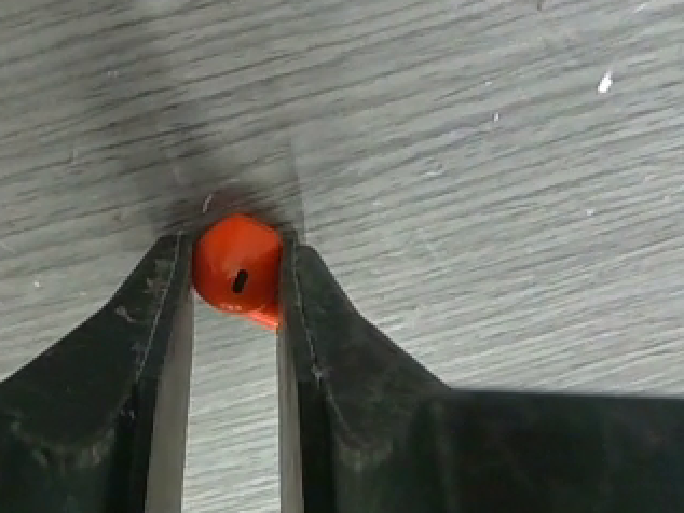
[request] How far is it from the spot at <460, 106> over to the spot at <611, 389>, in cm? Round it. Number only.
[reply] 8
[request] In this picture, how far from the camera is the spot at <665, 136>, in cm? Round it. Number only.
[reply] 15
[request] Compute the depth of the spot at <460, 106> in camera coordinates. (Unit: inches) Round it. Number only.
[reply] 6
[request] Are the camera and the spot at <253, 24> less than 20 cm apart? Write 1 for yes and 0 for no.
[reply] 1
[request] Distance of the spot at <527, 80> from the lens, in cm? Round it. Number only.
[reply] 14
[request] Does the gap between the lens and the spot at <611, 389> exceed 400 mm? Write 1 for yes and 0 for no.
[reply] 0
